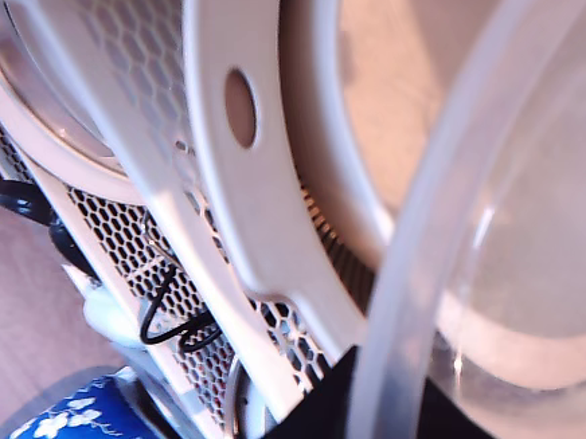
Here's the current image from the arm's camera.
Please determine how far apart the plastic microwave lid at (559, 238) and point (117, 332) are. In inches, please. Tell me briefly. Close to 26.0 in.
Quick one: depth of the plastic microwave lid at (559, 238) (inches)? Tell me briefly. It's about 8.5 in away.
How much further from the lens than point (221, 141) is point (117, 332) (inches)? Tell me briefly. Depth difference is 25.0 in.
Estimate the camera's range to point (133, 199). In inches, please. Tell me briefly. Point (133, 199) sits about 21.4 in away.
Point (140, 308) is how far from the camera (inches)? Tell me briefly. Close to 23.0 in.
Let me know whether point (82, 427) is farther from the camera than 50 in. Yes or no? no
